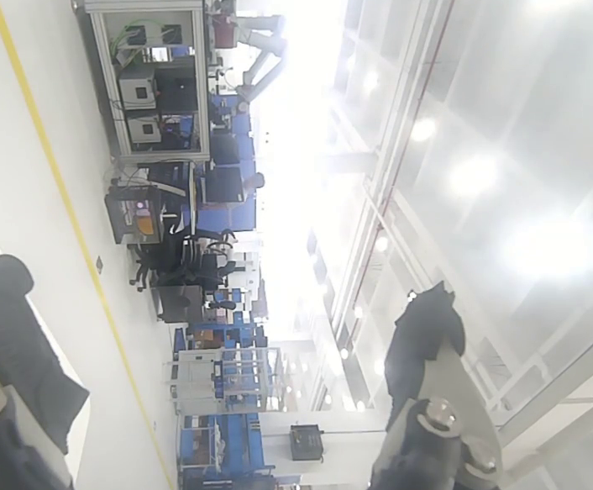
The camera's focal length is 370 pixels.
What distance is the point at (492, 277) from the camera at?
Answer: roughly 4.20 m
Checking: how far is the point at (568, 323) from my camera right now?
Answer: roughly 3.42 m
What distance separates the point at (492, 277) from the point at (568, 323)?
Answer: roughly 0.86 m
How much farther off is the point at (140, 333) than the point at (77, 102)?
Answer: roughly 1.35 m
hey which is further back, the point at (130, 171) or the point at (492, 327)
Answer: the point at (492, 327)
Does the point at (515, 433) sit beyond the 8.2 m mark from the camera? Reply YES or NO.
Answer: NO
